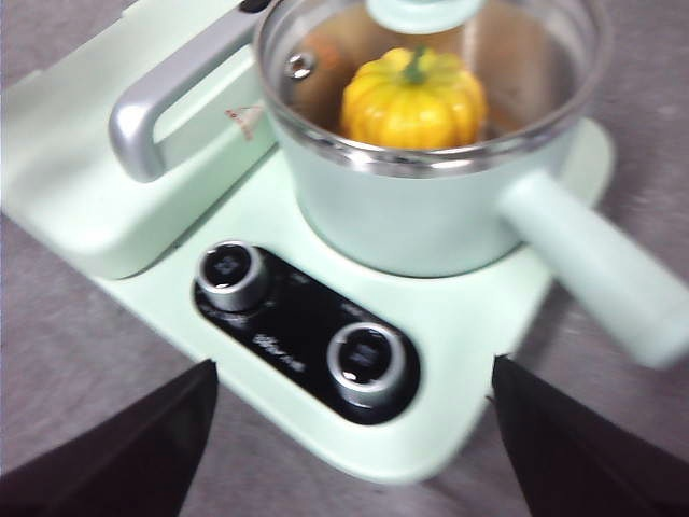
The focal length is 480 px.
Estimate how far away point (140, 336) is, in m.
0.318
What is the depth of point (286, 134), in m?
0.219
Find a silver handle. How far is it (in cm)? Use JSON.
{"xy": [137, 110], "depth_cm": 24.5}
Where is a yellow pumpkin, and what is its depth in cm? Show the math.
Location: (417, 99)
Opposite edges: (343, 97), (484, 97)
Span in the image = 484 - 343 = 141 px
Physical span ≈ 7.8 cm
Distance = focal length · physical span / span in the image = 480 · 7.8 / 141 = 26.6 cm
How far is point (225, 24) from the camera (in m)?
0.273
